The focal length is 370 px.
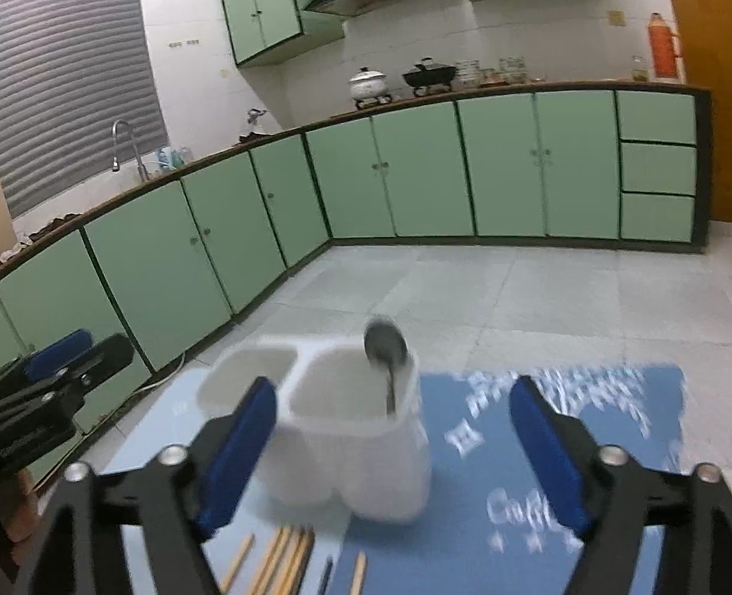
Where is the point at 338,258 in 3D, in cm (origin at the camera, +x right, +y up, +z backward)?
(-16.2, 22.7, -213.9)

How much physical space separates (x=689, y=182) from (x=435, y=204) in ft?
4.20

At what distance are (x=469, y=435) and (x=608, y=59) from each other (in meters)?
2.10

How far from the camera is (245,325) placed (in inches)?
66.24

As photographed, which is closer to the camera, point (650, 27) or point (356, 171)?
point (650, 27)

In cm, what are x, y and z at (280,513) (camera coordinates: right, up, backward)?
(-7.4, -18.0, -26.4)

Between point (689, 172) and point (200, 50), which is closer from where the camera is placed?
point (689, 172)

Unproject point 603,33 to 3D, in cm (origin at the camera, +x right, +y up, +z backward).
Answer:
(122.9, 140.3, -126.0)

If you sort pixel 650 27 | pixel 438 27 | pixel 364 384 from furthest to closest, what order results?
pixel 438 27
pixel 650 27
pixel 364 384

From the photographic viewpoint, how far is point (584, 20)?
4.178 ft

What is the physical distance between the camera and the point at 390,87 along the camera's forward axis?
6.855 feet

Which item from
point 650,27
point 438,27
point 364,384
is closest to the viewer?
point 364,384

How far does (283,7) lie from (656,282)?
8.004ft

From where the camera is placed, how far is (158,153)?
5.769 feet

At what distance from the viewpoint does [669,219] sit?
1.20 meters

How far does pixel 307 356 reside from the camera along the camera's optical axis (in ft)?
0.80

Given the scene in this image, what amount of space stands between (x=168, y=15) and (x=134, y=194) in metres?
1.42

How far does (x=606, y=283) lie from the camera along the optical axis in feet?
4.07

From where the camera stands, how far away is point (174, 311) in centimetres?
143.1

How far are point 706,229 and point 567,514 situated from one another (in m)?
1.83

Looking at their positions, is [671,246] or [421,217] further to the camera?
[421,217]

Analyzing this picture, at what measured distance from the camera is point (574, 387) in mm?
297

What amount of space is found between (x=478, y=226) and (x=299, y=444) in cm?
172.9
